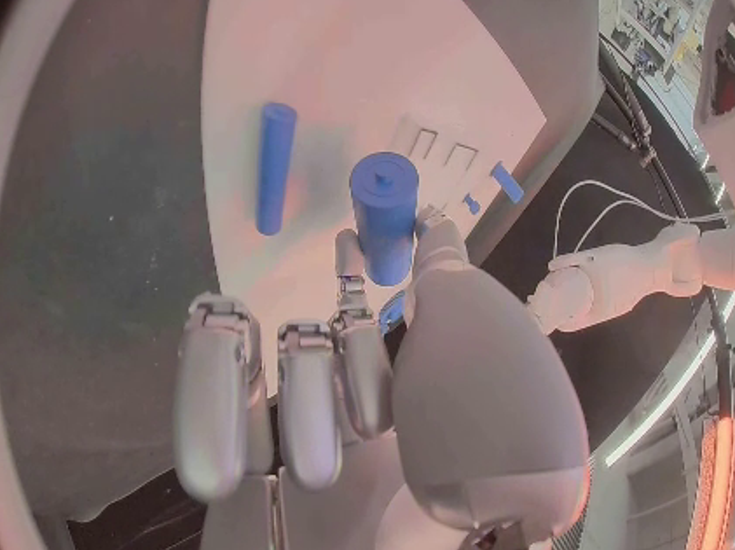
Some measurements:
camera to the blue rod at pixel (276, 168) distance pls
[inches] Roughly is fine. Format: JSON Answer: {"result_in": 3}
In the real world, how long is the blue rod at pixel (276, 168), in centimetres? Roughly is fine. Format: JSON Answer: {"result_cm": 5}
